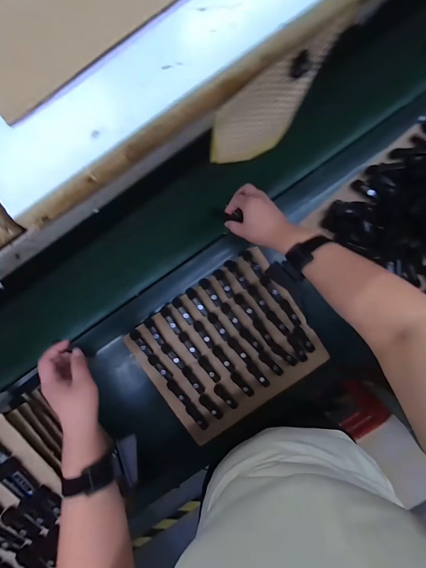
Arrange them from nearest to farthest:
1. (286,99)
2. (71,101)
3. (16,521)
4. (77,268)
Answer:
1. (71,101)
2. (286,99)
3. (16,521)
4. (77,268)

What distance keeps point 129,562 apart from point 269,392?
0.351 meters

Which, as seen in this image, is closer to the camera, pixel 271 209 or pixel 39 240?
pixel 39 240

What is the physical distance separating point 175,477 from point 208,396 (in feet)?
0.775

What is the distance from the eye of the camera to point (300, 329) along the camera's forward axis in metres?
0.556

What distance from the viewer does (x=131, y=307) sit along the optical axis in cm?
65.2

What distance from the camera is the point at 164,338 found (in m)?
0.555

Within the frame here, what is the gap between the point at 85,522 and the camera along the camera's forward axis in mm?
321

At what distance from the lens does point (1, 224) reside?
13.2cm

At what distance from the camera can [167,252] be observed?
581 millimetres

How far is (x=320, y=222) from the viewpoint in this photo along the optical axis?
0.573 meters

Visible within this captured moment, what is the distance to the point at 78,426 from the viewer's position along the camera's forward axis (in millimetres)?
353

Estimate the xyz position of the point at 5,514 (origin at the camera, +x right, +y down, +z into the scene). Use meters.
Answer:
(-0.328, 0.366, 0.397)

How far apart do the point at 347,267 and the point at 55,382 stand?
1.394 ft

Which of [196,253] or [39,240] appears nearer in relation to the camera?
[39,240]

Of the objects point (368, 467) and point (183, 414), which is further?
point (183, 414)

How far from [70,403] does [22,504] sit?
214mm

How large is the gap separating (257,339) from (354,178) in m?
0.404

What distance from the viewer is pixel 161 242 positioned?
0.572 meters

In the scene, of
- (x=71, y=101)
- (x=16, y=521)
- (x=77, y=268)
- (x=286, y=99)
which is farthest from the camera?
(x=77, y=268)

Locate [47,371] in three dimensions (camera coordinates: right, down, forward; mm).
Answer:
(-237, 126, 367)

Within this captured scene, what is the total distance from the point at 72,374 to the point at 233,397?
330 mm

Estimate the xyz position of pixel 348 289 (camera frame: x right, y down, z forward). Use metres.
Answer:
(0.176, 0.007, 0.342)
